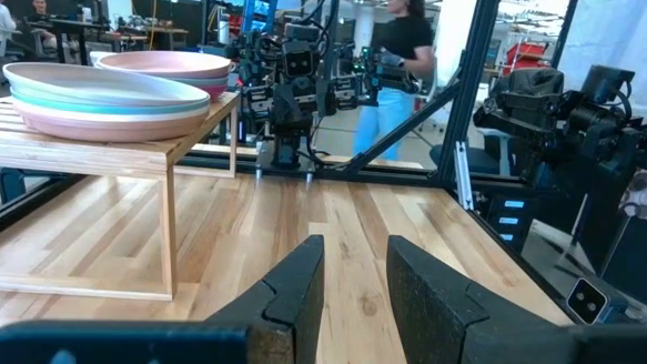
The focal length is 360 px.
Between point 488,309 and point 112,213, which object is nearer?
point 488,309

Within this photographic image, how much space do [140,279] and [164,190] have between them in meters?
0.14

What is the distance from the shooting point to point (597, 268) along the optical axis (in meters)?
2.10

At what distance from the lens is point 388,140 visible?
0.77 metres

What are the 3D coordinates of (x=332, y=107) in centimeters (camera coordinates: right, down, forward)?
(1.5, -12.7, 61.3)

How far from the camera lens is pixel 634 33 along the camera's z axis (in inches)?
72.91

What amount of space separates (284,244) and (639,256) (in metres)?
2.17

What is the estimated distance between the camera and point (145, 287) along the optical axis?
398 millimetres

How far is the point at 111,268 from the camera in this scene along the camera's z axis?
1.409ft

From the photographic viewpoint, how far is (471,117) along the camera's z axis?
767 mm

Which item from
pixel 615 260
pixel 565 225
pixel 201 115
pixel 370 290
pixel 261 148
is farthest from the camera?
pixel 565 225

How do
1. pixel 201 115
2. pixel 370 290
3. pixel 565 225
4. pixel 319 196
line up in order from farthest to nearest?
pixel 565 225, pixel 319 196, pixel 370 290, pixel 201 115

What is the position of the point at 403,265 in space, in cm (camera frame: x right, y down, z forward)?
(2.0, 2.1, 8.8)

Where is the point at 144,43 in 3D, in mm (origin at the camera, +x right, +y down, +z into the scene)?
(-1988, -1536, 4022)

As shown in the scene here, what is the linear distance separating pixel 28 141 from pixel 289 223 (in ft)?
1.15

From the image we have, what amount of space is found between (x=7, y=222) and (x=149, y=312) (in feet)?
0.95

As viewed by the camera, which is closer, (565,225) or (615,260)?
(615,260)

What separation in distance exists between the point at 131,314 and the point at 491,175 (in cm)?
81.2

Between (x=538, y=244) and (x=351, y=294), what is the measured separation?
2584mm

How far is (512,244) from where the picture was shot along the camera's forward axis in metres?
0.89

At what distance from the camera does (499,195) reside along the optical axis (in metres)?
0.83

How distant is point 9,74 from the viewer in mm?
322

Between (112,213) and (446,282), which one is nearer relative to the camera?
(446,282)
